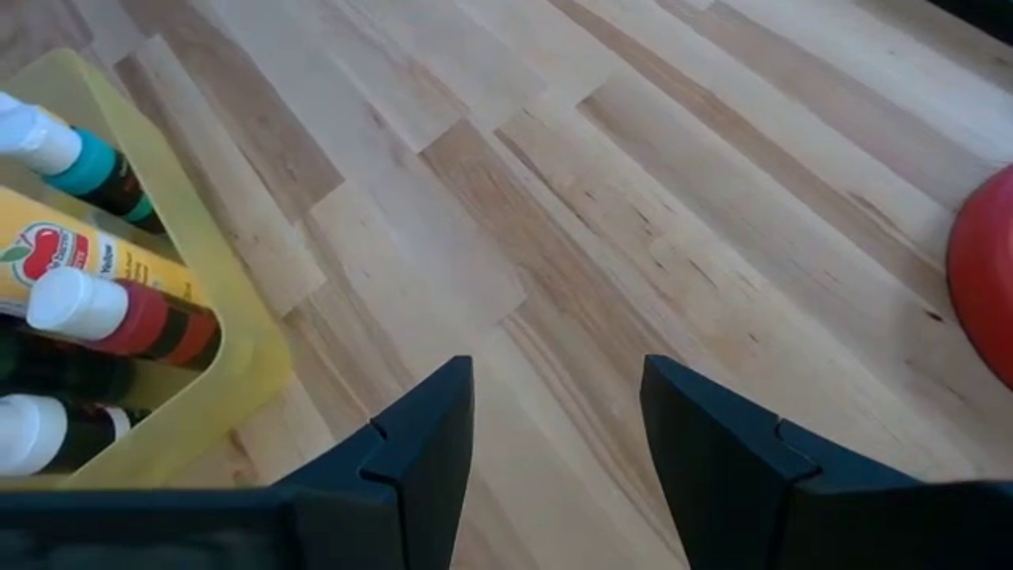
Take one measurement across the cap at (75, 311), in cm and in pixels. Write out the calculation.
Real size ≈ 2.6 cm
Opposite edges: (70, 336), (85, 273)
Size in pixels = sqrt((85 - 70)^2 + (336 - 273)^2) = 65 px
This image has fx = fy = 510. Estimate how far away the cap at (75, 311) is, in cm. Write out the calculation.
Distance = focal length * real size / size in pixels = 510 * 2.6 / 65 = 20.4 cm
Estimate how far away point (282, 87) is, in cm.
35.6
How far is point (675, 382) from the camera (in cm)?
8.8
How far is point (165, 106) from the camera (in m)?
0.371
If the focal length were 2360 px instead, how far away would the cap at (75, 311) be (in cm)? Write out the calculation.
Distance = focal length * real size / size in pixels = 2360 * 2.6 / 65 = 94.4 cm
